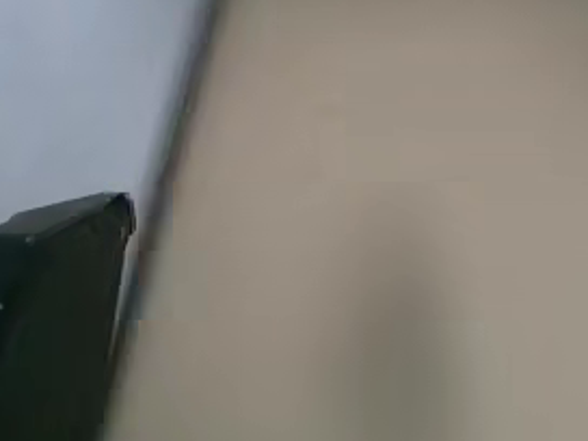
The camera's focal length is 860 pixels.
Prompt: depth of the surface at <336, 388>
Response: Somewhere near 184 mm.

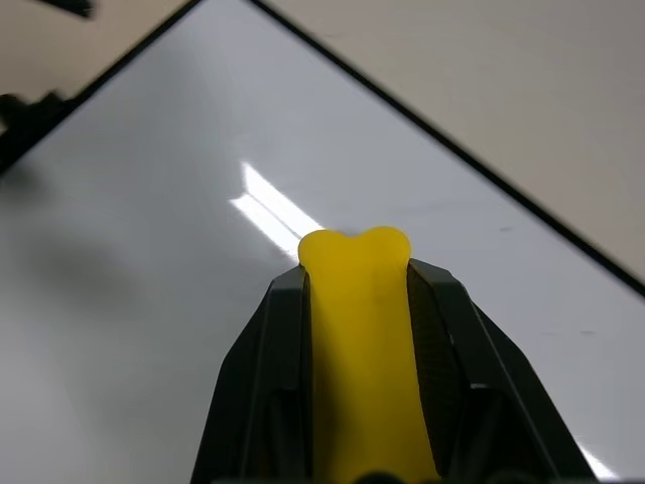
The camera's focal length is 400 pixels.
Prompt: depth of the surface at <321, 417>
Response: Somewhere near 85 mm.

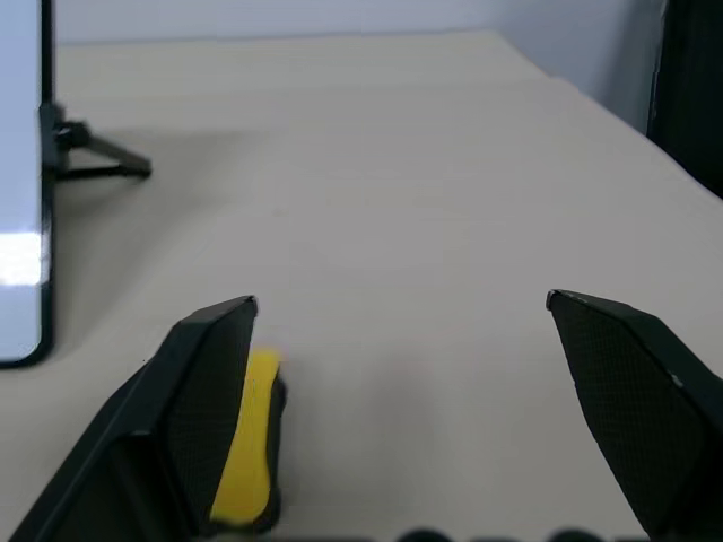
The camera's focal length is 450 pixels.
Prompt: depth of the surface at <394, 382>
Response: Somewhere near 182 mm.

